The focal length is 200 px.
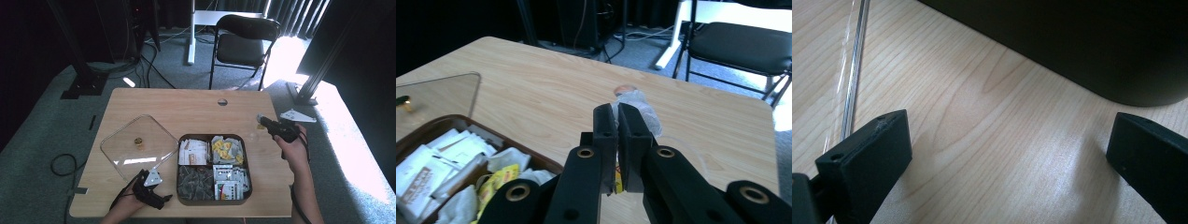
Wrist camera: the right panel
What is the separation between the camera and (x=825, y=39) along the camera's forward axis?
0.409 ft

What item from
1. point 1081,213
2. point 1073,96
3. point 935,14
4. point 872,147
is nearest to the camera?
point 872,147

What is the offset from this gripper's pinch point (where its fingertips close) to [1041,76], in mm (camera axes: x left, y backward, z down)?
(-20, -1, -28)

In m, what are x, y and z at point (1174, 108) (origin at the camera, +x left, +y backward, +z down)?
(-0.098, -0.106, -0.002)

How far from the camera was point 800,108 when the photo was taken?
105mm

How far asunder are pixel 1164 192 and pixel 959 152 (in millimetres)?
76

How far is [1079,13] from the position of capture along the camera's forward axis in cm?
8.0

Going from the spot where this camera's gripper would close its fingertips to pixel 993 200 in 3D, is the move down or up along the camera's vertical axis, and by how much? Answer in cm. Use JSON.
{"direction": "down", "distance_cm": 3.1}

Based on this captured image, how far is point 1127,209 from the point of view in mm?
86

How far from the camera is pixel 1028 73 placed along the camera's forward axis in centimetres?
11.5

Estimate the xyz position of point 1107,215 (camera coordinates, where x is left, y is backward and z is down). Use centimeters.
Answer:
(-4.9, -8.5, 4.4)

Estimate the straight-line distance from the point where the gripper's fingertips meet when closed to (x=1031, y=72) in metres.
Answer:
0.03

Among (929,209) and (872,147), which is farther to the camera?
(929,209)

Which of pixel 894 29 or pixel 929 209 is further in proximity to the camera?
pixel 894 29

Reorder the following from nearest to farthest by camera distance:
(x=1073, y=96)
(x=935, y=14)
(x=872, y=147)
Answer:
(x=872, y=147)
(x=1073, y=96)
(x=935, y=14)

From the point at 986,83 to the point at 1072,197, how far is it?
0.07 metres

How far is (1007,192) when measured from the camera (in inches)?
3.49

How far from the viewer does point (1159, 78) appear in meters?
0.08

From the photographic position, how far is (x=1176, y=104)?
0.352ft

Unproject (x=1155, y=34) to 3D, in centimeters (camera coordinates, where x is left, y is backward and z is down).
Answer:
(-5.7, -6.9, -2.7)

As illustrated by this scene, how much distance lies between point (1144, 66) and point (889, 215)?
12.2 cm

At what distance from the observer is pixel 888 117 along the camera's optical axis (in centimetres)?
7.5

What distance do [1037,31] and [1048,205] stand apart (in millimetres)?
81

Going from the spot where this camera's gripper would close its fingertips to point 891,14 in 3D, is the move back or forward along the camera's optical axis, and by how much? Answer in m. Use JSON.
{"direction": "forward", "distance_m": 0.021}

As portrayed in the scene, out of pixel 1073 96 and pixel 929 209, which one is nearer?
pixel 929 209

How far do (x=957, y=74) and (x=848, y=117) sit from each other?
0.06m

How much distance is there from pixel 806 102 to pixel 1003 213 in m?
0.12
